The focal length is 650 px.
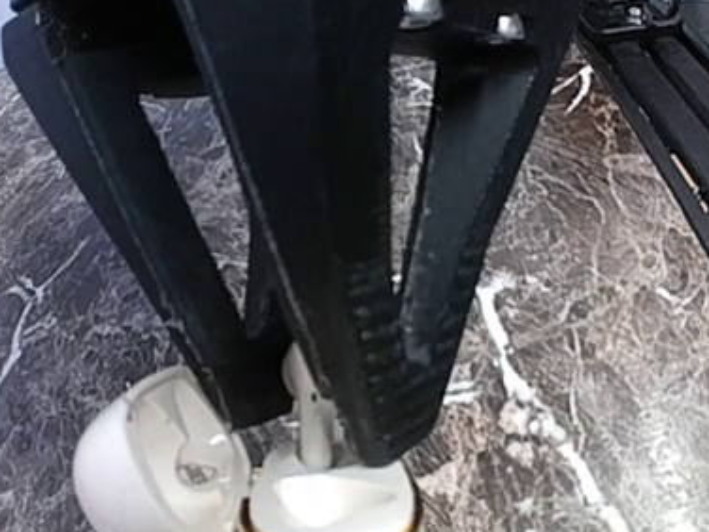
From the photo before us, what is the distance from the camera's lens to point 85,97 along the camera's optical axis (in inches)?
3.46

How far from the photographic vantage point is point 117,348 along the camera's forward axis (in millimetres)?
283

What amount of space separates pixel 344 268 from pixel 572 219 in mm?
235

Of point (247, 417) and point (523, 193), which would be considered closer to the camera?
point (247, 417)

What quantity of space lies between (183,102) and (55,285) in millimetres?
183

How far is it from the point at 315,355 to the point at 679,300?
20.7cm

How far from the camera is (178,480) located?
0.237 feet

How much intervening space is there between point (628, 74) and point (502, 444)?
257 mm

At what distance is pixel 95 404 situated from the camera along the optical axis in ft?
0.855

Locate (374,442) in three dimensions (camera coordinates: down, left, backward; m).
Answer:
(0.024, -0.003, -0.086)

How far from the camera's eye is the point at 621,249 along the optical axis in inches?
10.35

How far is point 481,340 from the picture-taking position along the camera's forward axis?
0.808ft

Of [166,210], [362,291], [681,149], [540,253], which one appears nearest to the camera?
[362,291]

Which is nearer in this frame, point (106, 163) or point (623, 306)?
point (106, 163)

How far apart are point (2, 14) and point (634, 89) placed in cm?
70.7

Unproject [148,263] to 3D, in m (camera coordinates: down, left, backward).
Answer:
(0.000, 0.032, -0.097)

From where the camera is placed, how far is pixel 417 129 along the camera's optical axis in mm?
360

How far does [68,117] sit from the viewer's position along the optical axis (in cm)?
8.9

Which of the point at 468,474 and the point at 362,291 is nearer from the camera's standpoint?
the point at 362,291

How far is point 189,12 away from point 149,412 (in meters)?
0.048

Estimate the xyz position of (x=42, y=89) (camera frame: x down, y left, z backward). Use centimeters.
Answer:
(-2.7, 4.8, -9.0)

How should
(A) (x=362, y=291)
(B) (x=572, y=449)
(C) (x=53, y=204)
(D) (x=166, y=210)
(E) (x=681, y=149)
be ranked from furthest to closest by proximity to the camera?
1. (C) (x=53, y=204)
2. (E) (x=681, y=149)
3. (B) (x=572, y=449)
4. (D) (x=166, y=210)
5. (A) (x=362, y=291)

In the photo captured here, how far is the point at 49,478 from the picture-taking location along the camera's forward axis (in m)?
0.235
